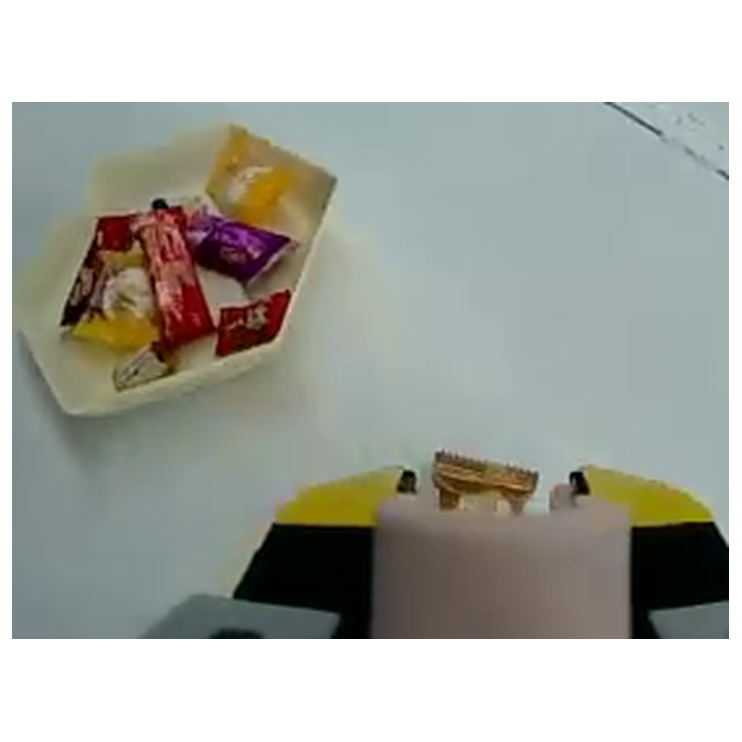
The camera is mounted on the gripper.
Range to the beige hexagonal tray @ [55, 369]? 27.7 cm
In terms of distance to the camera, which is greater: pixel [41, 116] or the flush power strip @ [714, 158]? Pixel [41, 116]
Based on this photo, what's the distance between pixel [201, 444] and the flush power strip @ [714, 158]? 37.7 cm
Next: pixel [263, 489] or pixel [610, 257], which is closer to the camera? Pixel [263, 489]
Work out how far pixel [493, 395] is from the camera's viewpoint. 25.1 cm
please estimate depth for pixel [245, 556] 22.8 cm
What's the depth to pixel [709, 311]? 25.2 cm
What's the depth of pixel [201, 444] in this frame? 26.1 cm
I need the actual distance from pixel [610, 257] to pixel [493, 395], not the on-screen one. 11.2 cm
